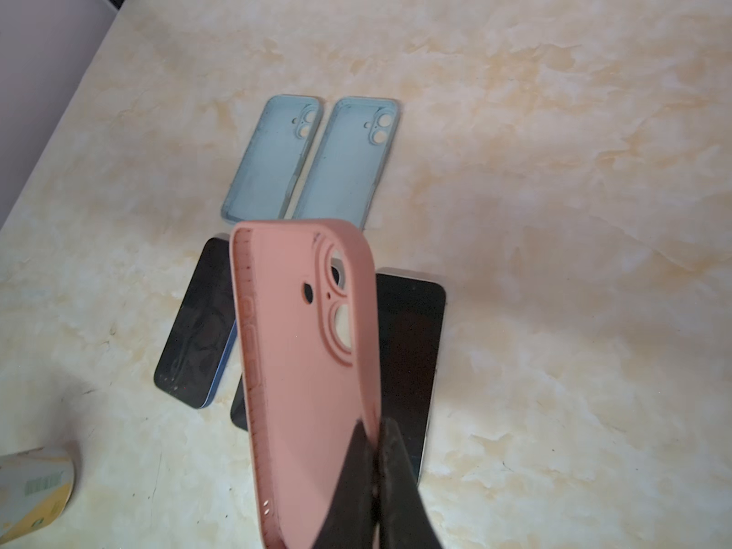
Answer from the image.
The depth of pixel (96, 373) is 34.2 cm.
Seen from the camera, pixel (357, 324) lies at a depth of 8.4 cm.
Pixel (165, 476) appears at a camera distance of 29.1 cm.
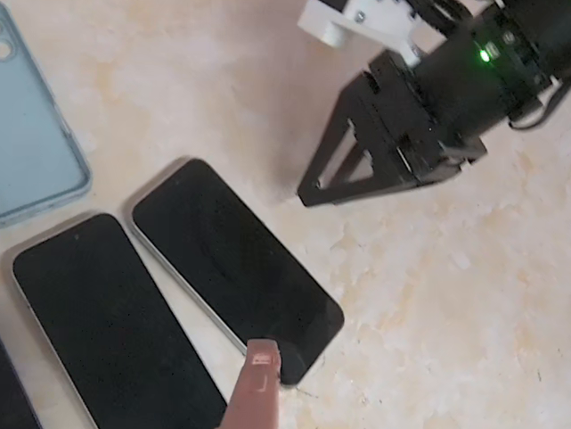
The depth of pixel (167, 227) is 37.5 cm.
Seen from the camera, pixel (288, 409) lies at a depth of 36.2 cm.
Pixel (171, 292) appears at a camera distance of 36.5 cm.
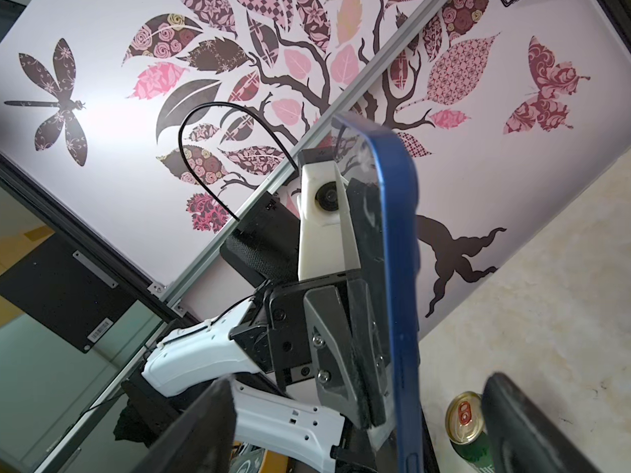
The depth of pixel (523, 339) is 50.7 cm.
Seen from the camera, pixel (509, 116) lies at a depth of 62.2 cm.
Pixel (470, 461) appears at a camera distance of 36.7 cm.
